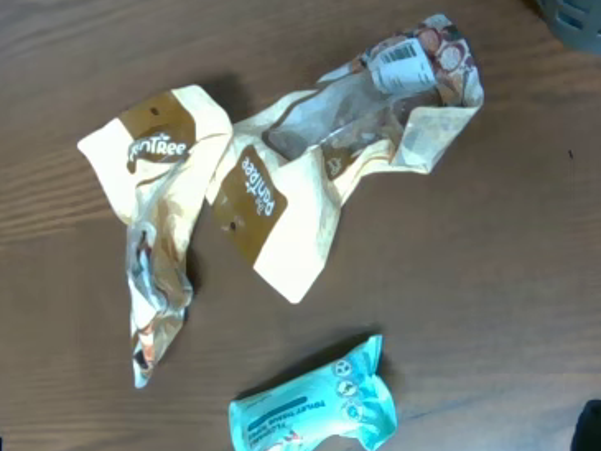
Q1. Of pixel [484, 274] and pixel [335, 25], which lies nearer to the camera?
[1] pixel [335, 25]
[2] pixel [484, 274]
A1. [2]

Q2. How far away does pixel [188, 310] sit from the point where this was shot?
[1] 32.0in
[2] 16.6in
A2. [2]

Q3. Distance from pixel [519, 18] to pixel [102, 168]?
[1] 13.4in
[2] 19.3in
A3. [1]

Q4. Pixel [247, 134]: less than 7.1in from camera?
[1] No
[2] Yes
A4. [1]

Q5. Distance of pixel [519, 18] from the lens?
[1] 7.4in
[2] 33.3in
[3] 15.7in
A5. [3]

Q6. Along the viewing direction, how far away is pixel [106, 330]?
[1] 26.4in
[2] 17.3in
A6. [2]

